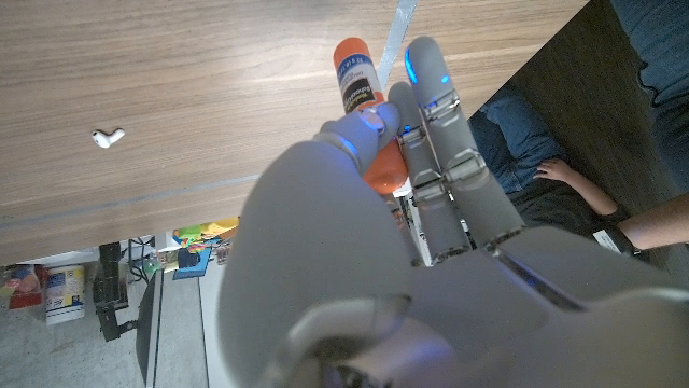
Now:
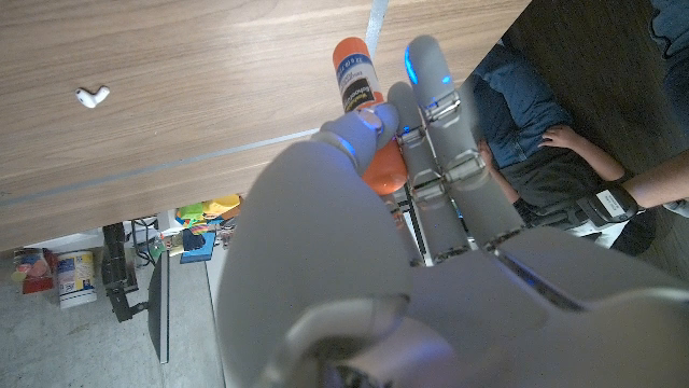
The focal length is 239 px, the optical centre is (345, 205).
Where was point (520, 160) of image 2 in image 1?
[516, 189]
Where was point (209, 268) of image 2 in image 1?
[202, 284]
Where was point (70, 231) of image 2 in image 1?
[66, 249]
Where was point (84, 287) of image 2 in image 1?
[73, 303]
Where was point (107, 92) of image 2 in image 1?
[122, 133]
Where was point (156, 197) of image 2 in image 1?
[156, 220]
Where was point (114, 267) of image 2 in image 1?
[107, 287]
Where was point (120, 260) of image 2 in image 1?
[113, 279]
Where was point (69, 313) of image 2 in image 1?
[54, 329]
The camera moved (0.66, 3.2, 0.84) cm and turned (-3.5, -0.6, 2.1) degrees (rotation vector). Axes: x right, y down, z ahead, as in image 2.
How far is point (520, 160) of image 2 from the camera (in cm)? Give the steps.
In image 1: (516, 189)
Lens distortion: small
With the camera's turn undone = (516, 189) rotated by (3.5, 0.6, -2.1) degrees = (520, 168)
Disparity in y = 168 - 160 = 8 px, too small to triangulate
Depth by eye ≈ 133.4 cm
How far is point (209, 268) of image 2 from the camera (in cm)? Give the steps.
In image 1: (202, 284)
Lens distortion: small, but non-square pixels can throw off triangulation
Depth by eye ≈ 229.0 cm
